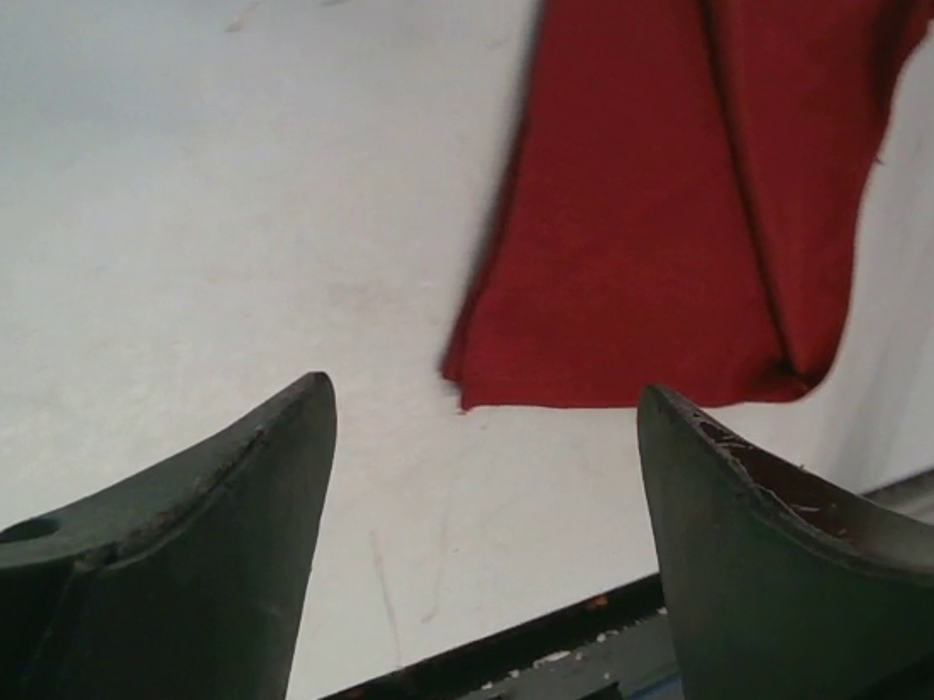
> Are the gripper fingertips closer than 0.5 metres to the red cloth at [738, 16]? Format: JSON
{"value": true}
